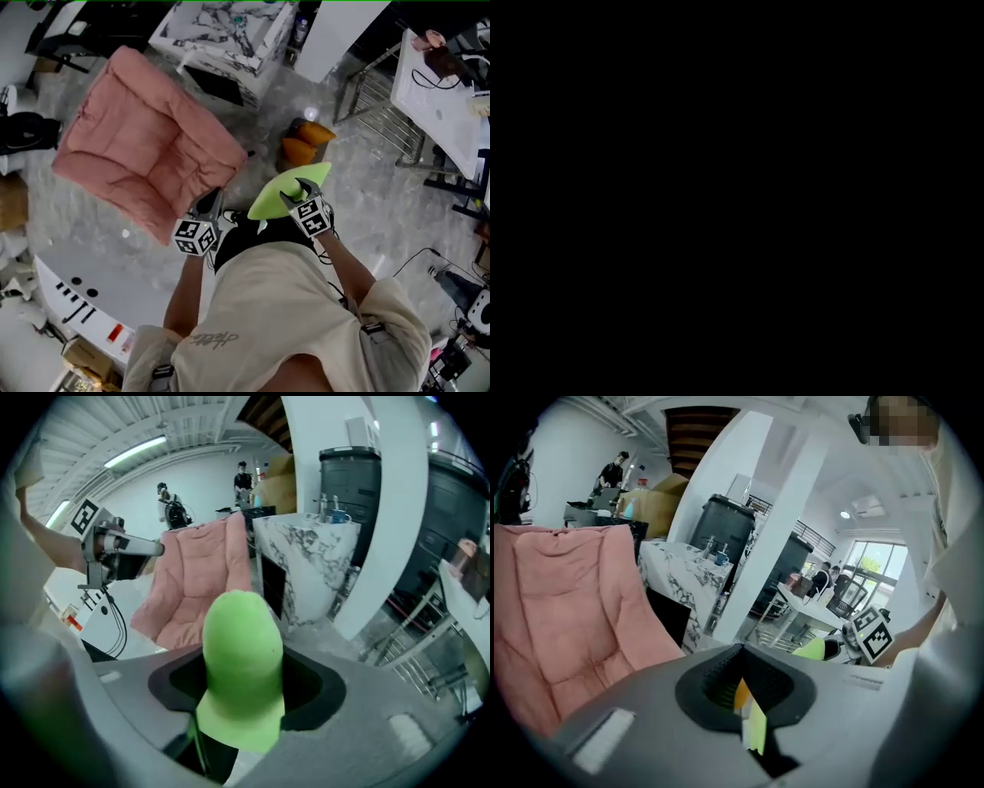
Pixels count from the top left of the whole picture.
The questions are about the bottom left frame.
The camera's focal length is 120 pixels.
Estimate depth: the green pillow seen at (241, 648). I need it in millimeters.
57 millimeters.
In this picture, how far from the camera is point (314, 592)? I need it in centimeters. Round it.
58 centimeters.
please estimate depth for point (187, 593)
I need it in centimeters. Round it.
77 centimeters.
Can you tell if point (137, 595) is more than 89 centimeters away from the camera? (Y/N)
Y.
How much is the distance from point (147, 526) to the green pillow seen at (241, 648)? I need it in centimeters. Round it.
388 centimeters.
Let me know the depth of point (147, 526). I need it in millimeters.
2353 millimeters.
